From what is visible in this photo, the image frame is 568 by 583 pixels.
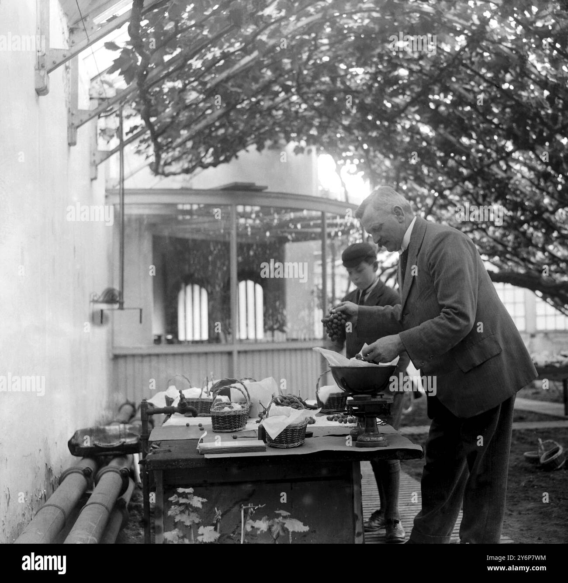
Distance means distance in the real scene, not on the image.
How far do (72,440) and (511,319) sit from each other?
3.72 m

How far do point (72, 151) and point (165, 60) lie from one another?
212cm

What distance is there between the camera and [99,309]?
835cm

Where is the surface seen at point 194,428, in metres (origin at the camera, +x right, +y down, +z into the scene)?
(-0.50, 0.76, 3.93)

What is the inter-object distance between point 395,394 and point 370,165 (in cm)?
766

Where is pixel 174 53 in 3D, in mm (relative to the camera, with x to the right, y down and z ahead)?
(-1254, -2713, 8117)

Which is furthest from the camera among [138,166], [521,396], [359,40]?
[521,396]

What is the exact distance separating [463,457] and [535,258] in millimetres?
9747

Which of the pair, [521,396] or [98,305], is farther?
[521,396]

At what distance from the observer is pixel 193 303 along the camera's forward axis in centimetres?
984

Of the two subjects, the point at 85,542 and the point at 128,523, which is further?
the point at 128,523

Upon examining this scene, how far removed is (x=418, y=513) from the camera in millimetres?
3744

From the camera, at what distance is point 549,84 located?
8039mm

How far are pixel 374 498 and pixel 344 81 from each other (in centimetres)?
666

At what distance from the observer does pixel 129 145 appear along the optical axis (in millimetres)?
10625

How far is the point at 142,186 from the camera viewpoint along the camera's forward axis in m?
11.0

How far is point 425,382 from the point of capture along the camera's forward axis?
3879mm

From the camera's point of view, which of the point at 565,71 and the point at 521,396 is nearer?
the point at 565,71

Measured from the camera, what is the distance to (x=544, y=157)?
30.1ft

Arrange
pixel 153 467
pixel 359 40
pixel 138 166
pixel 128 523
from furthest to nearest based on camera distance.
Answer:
pixel 138 166, pixel 359 40, pixel 128 523, pixel 153 467

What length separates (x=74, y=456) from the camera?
5.96 m

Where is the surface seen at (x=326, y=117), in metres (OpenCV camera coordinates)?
(0.68, -2.77, 11.32)

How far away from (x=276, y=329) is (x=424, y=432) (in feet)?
8.16
